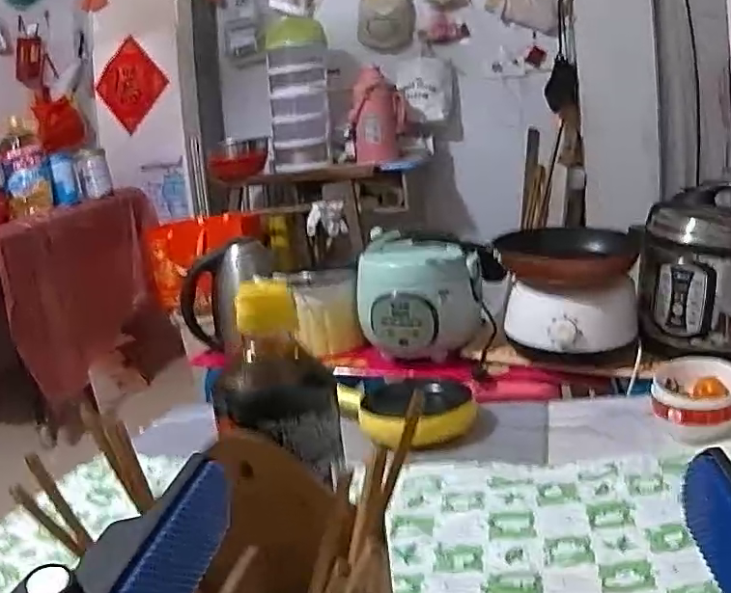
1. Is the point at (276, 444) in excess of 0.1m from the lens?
Yes.
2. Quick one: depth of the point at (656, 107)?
About 1.97m.
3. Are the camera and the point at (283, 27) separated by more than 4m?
No.
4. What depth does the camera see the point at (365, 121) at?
About 2.13m.
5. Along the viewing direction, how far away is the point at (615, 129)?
About 2.05m.
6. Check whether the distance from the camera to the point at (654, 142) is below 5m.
Yes.
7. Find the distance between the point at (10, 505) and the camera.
About 1.46m.
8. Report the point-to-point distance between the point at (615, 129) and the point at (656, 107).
About 0.18m.
